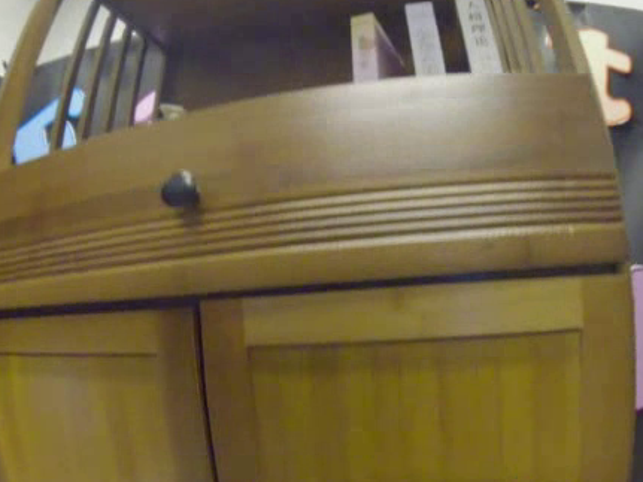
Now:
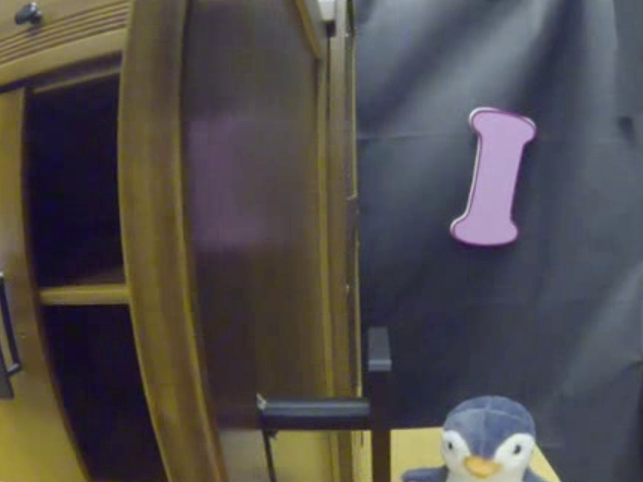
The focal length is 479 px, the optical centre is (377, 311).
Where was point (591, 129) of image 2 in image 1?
out of view
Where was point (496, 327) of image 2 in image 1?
out of view
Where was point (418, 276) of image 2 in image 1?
hidden
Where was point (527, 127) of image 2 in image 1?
out of view
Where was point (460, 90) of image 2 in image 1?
hidden
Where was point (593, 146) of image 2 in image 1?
out of view
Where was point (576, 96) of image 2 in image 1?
out of view
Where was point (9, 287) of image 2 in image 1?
out of view
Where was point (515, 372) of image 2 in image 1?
out of view
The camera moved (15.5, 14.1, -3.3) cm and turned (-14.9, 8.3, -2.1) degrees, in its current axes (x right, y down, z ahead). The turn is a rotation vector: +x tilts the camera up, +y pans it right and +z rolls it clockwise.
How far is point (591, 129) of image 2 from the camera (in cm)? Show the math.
Same point in image 1: out of view, so can't triangulate
Estimated depth ≈ 87.2 cm
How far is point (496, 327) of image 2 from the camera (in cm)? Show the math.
Same point in image 1: out of view, so can't triangulate
Estimated depth ≈ 101.6 cm
